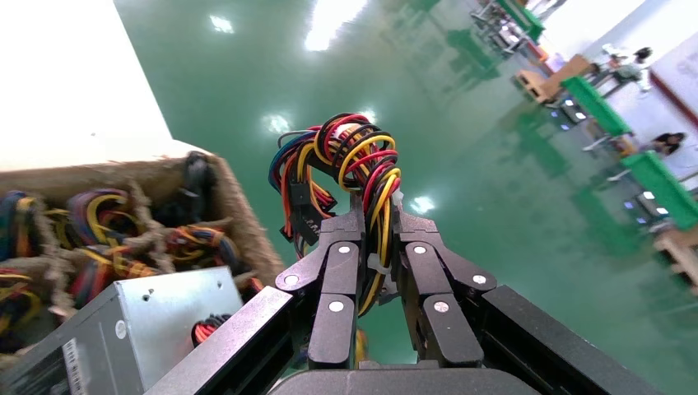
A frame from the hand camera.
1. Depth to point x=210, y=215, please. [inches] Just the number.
18.1
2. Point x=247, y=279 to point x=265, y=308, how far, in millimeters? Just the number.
350
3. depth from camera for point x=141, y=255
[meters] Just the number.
0.382
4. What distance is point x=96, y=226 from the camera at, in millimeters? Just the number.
349
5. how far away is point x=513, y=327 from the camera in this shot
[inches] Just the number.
3.3
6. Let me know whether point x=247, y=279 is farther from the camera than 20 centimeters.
Yes.
